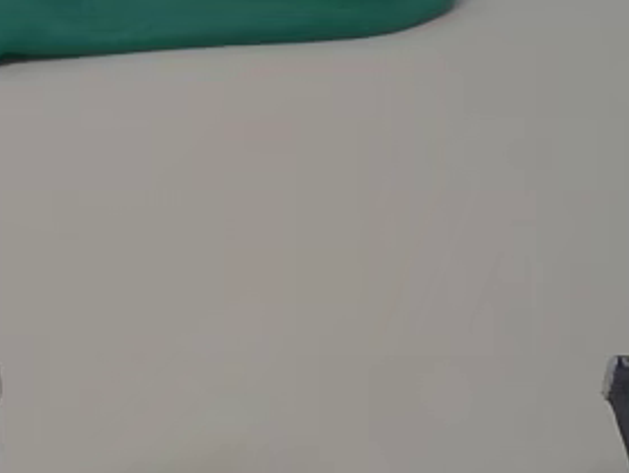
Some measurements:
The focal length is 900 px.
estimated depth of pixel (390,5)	27.4cm
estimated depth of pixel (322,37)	26.7cm
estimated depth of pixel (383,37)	27.5cm
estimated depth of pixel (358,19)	26.7cm
